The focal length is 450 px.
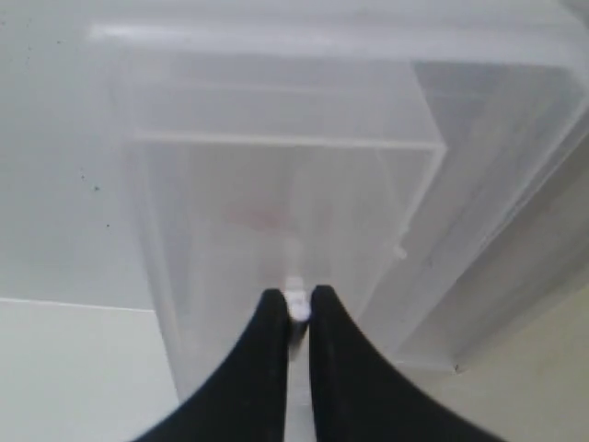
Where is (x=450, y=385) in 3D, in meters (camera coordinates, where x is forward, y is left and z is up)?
(0.390, -0.134, -0.157)

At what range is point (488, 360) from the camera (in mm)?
339

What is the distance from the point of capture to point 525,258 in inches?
10.52

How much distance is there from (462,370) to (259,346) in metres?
0.338

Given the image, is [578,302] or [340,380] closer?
[340,380]

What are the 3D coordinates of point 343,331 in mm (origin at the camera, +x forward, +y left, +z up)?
(93, -10, -27)

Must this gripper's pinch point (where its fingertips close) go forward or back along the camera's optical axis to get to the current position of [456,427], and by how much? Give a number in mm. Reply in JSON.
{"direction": "back", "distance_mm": 58}

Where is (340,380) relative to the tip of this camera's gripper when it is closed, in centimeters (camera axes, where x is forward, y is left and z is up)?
(-4.4, -0.8, 0.2)

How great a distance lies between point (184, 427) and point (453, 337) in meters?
0.348

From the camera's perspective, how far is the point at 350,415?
0.214 ft

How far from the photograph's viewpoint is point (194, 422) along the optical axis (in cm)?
6.2

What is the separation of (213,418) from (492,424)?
0.323 m

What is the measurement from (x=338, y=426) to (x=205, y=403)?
0.021 meters

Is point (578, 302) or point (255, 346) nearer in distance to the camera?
point (255, 346)

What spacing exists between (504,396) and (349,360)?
0.284 m

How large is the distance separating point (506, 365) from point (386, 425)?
0.297 m

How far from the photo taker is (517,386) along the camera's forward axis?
29.9cm

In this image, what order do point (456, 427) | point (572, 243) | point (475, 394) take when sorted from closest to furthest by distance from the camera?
point (456, 427) → point (572, 243) → point (475, 394)

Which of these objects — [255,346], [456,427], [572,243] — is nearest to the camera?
[456,427]

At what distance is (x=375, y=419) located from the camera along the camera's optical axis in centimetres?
6.4

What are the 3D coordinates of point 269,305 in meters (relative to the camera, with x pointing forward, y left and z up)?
(0.105, 0.006, -0.024)

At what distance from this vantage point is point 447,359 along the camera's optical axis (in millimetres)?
394

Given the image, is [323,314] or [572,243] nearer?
[323,314]

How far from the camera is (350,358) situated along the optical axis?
83 mm

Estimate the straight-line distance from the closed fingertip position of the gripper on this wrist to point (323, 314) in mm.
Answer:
22

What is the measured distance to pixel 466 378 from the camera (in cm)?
36.6
